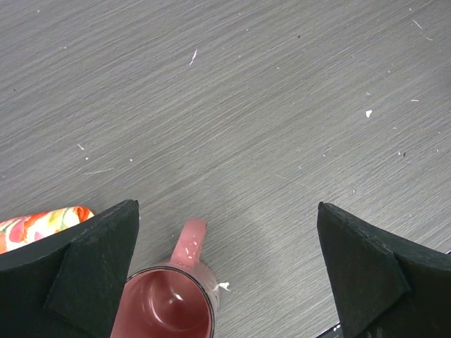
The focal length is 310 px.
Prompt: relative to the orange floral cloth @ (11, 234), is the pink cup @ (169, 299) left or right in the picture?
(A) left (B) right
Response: (B) right

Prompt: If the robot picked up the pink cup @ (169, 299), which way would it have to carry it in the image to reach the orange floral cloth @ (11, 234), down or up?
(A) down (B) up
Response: (B) up

